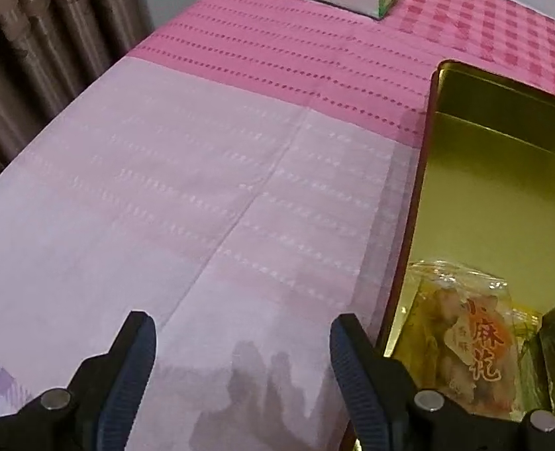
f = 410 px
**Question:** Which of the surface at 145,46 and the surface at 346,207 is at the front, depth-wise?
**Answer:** the surface at 346,207

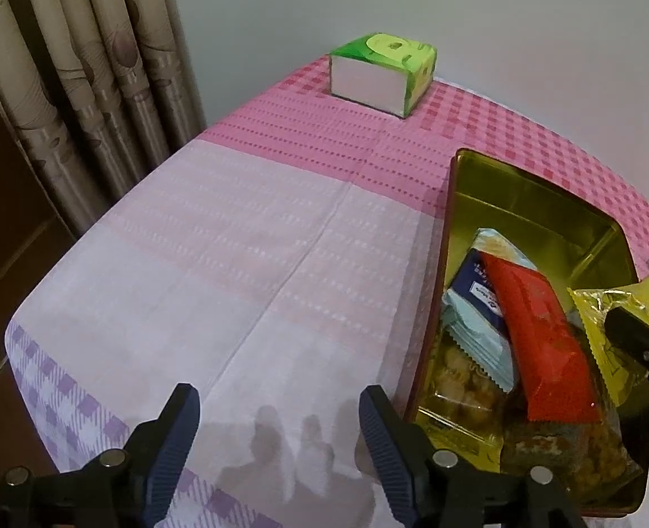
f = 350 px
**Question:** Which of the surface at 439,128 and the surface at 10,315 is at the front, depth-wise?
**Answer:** the surface at 439,128

